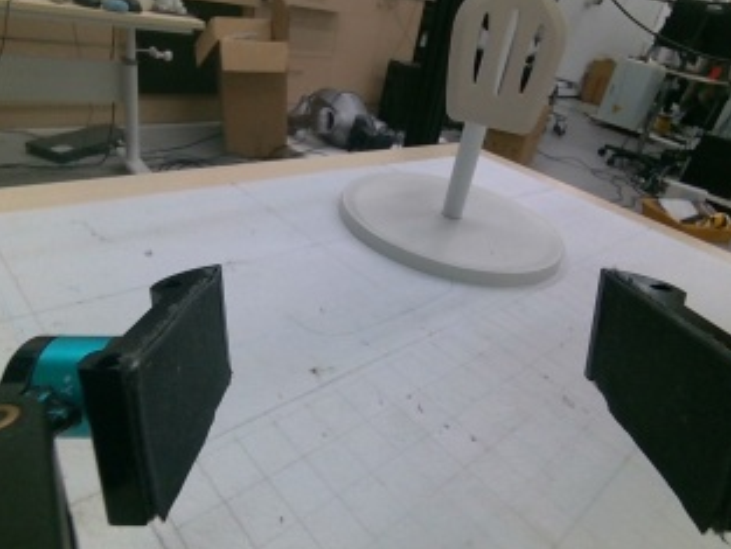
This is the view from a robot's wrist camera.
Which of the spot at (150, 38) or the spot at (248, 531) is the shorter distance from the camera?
The nearer one is the spot at (248, 531).
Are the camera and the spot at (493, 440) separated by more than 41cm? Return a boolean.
false
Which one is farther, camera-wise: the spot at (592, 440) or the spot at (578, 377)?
Looks like the spot at (578, 377).
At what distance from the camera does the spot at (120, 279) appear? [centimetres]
The depth is 31.5cm.
